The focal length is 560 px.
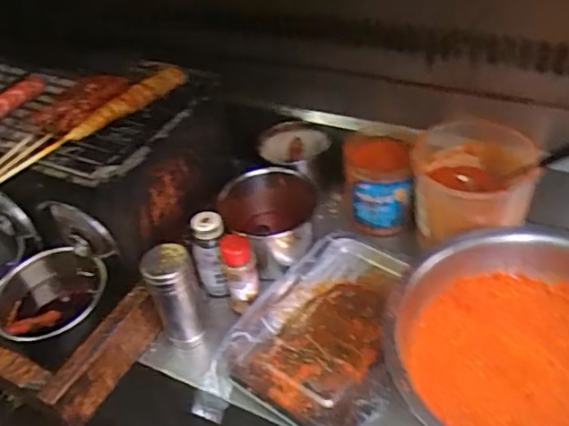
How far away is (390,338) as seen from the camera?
640mm

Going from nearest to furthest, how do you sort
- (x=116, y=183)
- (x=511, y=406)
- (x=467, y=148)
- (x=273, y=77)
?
(x=511, y=406) → (x=116, y=183) → (x=467, y=148) → (x=273, y=77)

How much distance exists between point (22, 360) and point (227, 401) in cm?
26.8

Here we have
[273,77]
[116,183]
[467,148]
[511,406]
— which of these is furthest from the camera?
[273,77]

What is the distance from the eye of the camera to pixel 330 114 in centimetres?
96.7

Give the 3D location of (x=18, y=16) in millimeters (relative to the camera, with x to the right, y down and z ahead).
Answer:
(-490, -362, 1014)

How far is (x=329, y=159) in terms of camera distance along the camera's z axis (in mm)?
1029

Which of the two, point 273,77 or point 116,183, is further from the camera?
point 273,77

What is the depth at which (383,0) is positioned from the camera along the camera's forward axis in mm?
777

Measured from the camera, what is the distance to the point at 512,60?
744 millimetres

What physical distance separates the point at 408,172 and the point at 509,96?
0.572 ft

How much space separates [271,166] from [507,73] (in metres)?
0.37

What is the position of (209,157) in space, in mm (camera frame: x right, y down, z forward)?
(-119, -88, 877)

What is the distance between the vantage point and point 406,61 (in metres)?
0.84

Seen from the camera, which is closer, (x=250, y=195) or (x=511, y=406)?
(x=511, y=406)

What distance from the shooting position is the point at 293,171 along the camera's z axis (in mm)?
901

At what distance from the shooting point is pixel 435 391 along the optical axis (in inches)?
26.86

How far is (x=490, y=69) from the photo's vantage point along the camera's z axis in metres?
0.77

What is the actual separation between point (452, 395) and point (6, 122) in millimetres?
702

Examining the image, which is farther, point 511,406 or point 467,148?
point 467,148

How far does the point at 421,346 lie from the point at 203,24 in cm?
61.6

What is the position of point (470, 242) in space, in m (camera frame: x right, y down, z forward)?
(0.252, 0.041, 0.762)

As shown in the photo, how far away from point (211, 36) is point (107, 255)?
1.374ft
